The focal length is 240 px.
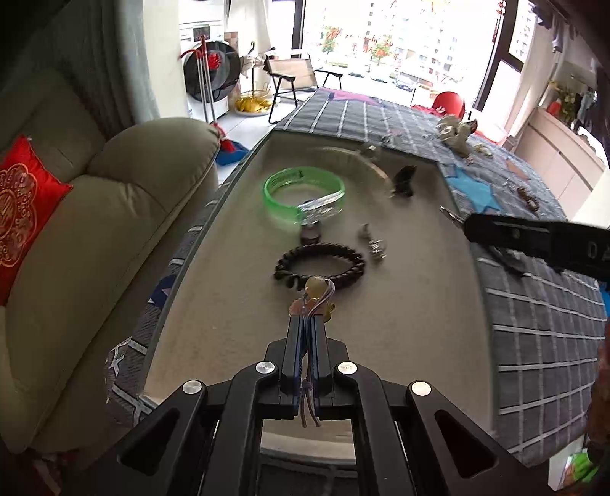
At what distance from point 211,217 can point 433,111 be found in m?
1.953

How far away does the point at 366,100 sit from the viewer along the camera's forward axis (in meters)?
0.489

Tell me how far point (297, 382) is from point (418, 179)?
269 mm

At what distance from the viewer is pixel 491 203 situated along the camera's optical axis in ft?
0.890

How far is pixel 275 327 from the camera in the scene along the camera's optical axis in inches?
5.81

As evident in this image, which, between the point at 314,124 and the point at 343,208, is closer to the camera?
the point at 343,208

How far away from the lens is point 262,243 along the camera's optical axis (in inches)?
7.34

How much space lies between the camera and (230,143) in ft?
3.680

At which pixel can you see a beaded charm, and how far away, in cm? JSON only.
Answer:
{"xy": [316, 286], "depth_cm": 12.9}

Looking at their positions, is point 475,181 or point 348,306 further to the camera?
point 475,181

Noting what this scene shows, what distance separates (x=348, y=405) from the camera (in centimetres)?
6.7

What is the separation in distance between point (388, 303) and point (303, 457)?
0.119m

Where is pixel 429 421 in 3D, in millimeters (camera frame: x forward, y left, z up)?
(50, -35, -47)

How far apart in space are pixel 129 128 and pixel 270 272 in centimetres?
70.5

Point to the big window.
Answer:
[400,41]

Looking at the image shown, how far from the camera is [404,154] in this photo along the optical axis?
24.7cm

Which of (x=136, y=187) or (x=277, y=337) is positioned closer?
(x=277, y=337)

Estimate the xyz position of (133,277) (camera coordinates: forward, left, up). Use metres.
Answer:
(0.376, 0.348, -0.033)

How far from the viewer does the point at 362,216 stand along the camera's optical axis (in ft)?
0.701
